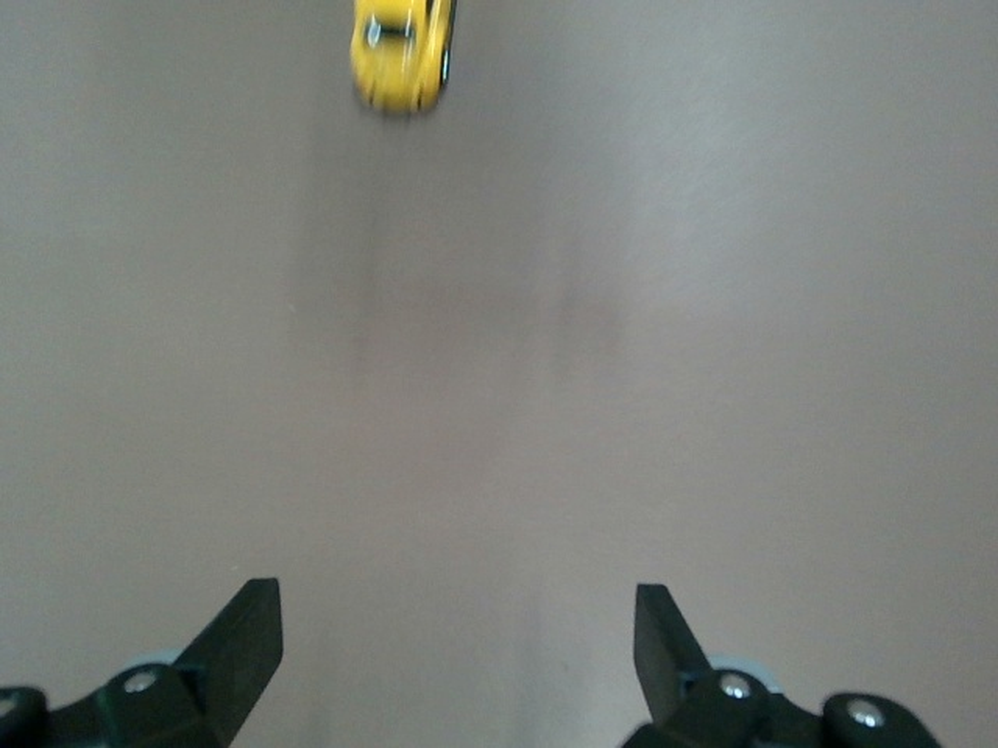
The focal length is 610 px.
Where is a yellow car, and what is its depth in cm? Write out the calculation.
Pixel: (399, 45)
Endpoints: (351, 56), (449, 56)
Size in pixels = 449 - 351 = 98 px
Real size ≈ 4.9 cm
Depth = focal length * real size / size in pixels = 610 * 4.9 / 98 = 30.5 cm
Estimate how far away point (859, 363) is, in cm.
27.9
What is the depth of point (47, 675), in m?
0.30
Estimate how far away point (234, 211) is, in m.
0.31
